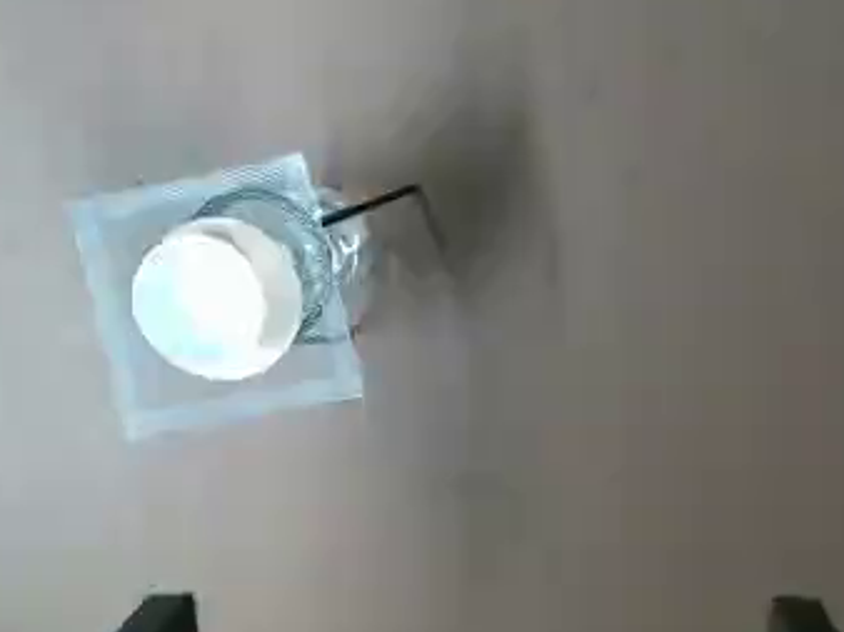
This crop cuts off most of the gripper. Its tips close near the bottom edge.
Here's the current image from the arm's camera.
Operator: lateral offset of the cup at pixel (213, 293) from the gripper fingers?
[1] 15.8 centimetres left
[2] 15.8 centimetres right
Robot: 1
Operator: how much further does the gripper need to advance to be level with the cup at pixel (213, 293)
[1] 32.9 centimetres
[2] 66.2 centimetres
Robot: 1
